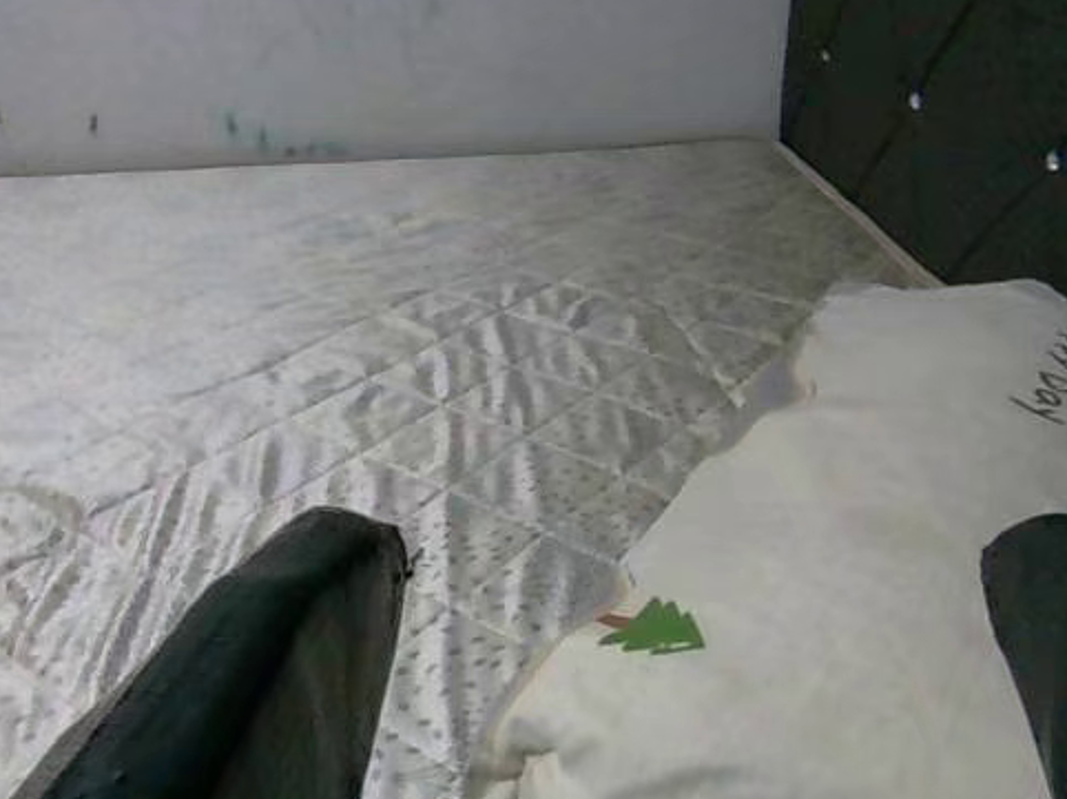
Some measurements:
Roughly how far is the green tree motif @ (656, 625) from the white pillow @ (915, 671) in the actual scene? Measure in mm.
115 mm.
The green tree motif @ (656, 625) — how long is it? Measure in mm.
47 mm.
